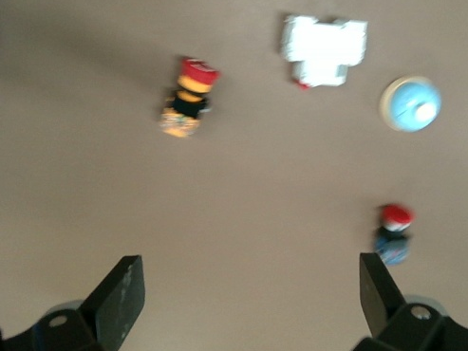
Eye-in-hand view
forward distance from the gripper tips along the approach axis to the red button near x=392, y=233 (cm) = 30.8
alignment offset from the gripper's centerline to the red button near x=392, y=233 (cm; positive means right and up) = (16.9, -11.9)
